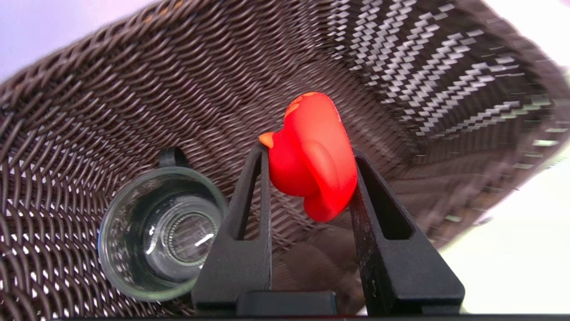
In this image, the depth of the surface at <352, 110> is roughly 0.244 m.
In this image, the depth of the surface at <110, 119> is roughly 0.200 m.
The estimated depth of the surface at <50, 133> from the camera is 0.183 m.
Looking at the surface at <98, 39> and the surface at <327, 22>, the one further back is the surface at <327, 22>.
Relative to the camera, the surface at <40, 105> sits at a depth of 0.168 m.
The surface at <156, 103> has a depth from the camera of 0.210 m.
